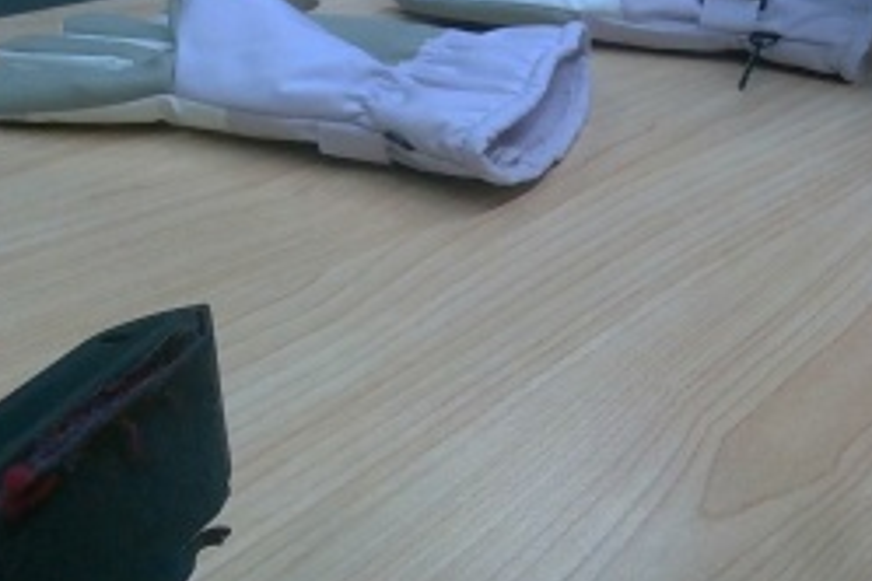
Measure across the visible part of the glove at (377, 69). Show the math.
Physical span ≈ 22.4 cm
Endpoints: (66, 31), (587, 95)
Apparent span = sqrt((587 - 66)^2 + (95 - 31)^2) = 525 px
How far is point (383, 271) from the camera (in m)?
0.228
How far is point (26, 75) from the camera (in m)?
0.298
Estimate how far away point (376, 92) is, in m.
0.260
